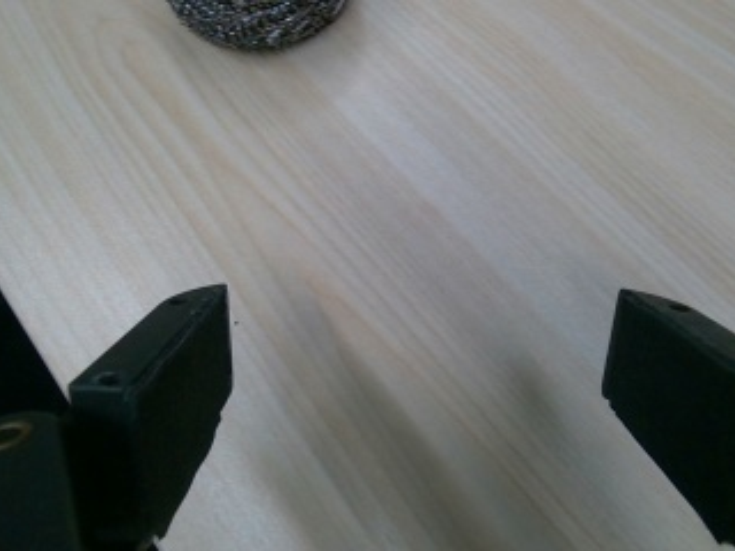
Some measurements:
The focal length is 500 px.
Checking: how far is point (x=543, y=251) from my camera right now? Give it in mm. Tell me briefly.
About 134 millimeters.
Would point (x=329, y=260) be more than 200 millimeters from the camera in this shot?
No
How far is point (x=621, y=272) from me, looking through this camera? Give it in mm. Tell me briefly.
Roughly 131 millimeters.
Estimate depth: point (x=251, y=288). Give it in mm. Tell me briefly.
Around 135 millimeters.
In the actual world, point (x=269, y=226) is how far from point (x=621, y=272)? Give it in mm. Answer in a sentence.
It comes to 96 millimeters.
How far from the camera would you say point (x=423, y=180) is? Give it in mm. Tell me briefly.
Around 141 millimeters.
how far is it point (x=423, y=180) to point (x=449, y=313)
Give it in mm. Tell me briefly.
Somewhere around 39 millimeters.
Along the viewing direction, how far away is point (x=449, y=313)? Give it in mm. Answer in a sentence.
It's 131 millimeters away.
